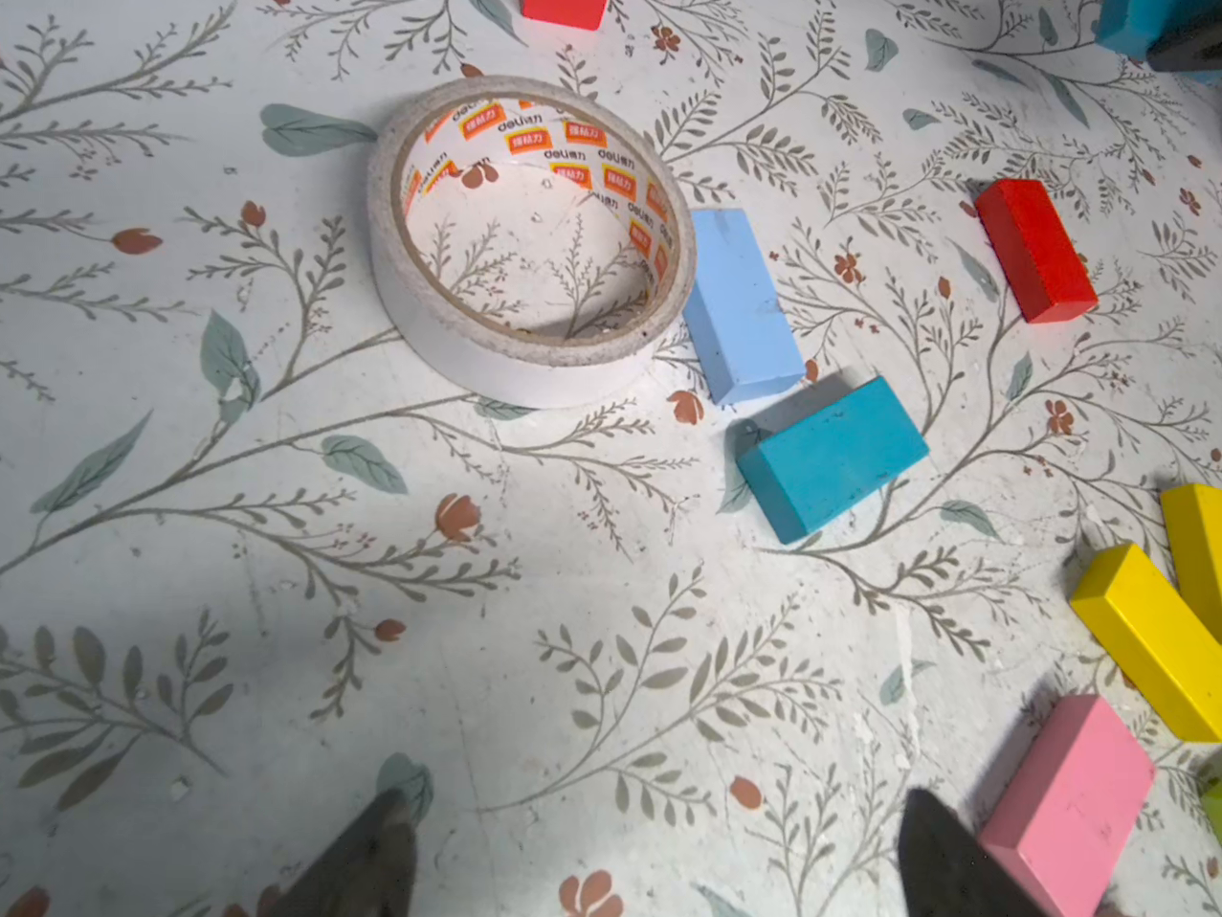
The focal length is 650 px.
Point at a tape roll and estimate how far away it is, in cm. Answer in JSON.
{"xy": [531, 244], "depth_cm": 20.6}
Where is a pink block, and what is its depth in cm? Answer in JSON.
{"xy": [1071, 803], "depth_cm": 18.7}
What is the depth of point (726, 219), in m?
0.218
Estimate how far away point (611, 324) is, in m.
0.206
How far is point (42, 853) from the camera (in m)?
0.121
